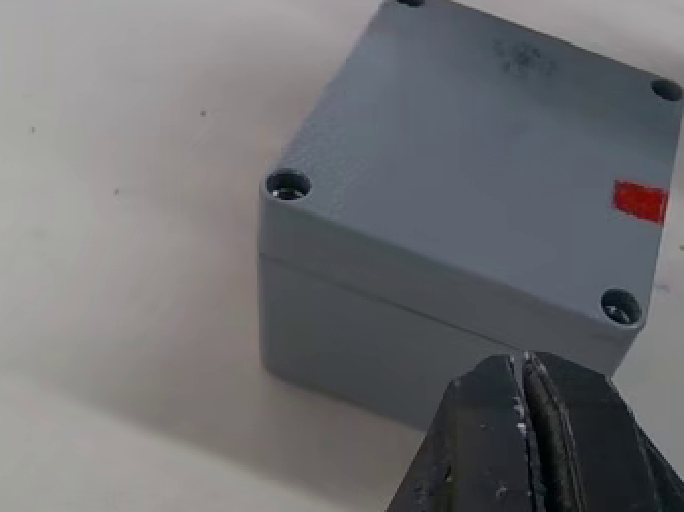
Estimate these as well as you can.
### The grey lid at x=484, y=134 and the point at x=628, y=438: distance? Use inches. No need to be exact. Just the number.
4

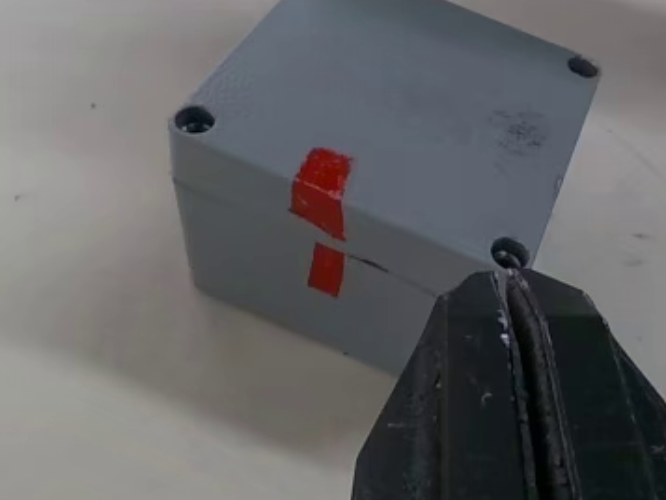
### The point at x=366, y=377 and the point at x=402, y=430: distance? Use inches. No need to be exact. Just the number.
4

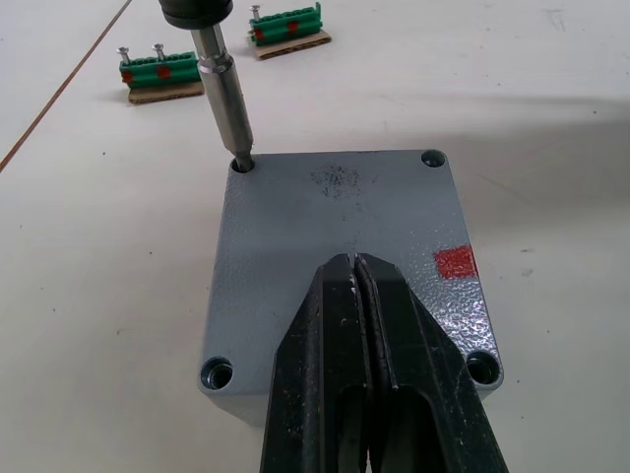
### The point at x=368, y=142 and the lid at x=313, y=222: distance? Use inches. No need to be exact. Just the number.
4

